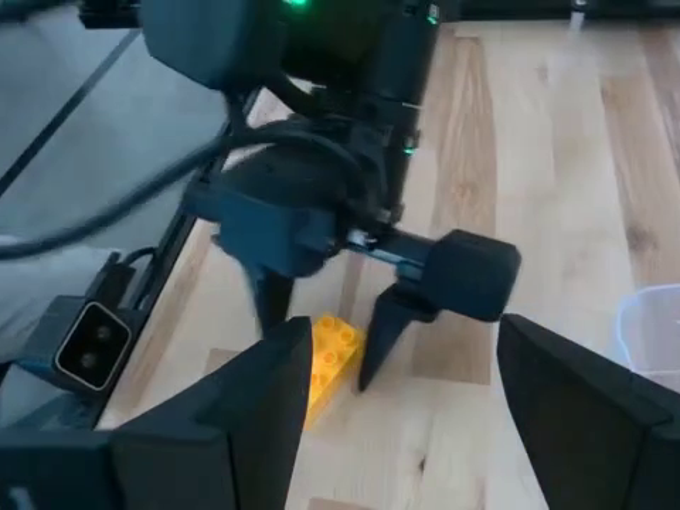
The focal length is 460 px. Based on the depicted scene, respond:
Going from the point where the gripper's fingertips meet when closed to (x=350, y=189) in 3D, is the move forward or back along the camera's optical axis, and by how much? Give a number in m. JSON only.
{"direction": "forward", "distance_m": 0.077}

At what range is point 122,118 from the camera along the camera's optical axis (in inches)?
75.74

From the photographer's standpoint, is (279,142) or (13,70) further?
(13,70)

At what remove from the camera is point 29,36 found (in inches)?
97.59

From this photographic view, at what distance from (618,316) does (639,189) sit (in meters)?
0.113

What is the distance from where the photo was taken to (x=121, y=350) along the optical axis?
29.8 cm

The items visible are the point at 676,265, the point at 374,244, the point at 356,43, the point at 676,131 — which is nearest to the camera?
the point at 356,43

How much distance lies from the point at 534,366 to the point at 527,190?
0.286 metres

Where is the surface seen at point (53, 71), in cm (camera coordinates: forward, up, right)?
(222.7, 86.7, -135.3)

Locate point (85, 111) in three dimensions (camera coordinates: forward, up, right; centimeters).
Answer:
(199.0, 60.9, -107.4)

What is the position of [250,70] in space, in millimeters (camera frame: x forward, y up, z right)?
(153, 61, -30)

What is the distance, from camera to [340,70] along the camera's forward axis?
0.190 m

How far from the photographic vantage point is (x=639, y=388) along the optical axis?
6.6 centimetres

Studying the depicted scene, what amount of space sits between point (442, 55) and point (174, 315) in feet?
1.161

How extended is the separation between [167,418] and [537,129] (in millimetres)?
390

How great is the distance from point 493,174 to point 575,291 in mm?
114

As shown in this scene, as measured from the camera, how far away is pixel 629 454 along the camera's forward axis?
0.194 feet

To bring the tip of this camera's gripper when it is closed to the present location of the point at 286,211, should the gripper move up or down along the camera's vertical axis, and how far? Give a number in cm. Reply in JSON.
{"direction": "up", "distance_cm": 3.5}

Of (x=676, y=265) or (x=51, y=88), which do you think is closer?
(x=676, y=265)

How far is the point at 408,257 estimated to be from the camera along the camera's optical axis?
0.222 m

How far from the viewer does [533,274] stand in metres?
0.299

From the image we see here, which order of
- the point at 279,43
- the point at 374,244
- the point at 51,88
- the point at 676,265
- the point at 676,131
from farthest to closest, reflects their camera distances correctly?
the point at 51,88
the point at 676,131
the point at 676,265
the point at 374,244
the point at 279,43

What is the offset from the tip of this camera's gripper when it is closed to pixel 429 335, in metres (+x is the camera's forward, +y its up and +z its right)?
(0.177, -0.031, 0.040)

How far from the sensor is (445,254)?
203 mm

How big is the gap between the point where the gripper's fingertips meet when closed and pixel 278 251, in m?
0.087

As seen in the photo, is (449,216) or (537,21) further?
(537,21)

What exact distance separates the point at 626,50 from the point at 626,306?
287mm
